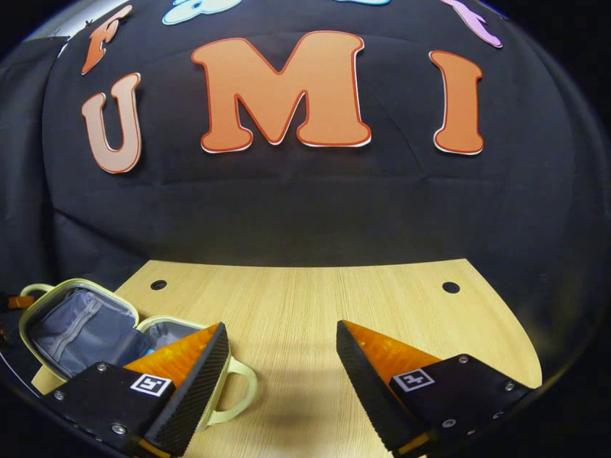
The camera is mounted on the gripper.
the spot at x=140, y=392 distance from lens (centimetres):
4.9
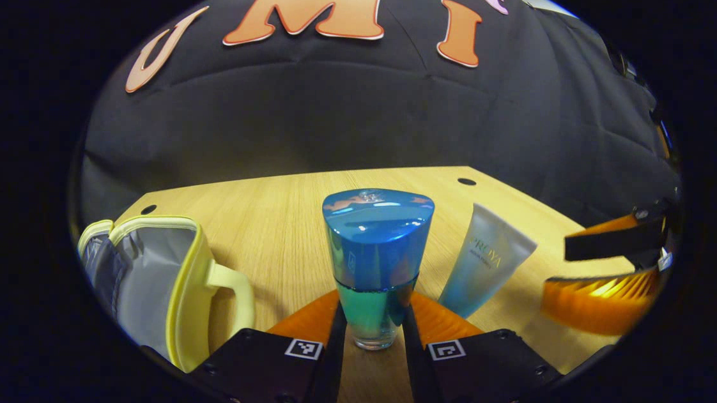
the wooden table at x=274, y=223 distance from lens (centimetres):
30.3
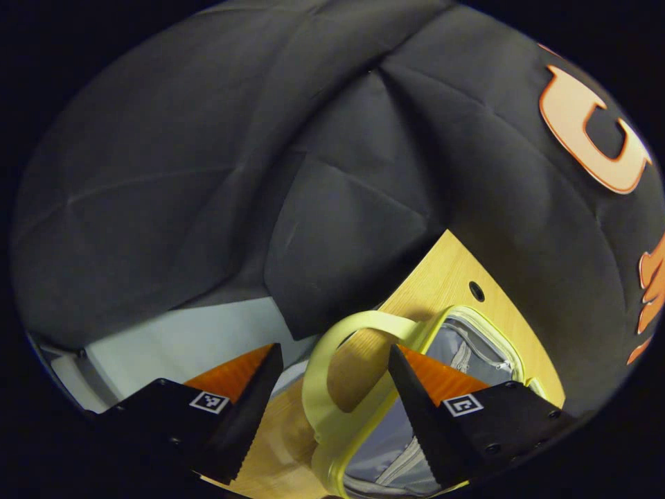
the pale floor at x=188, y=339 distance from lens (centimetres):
58.1
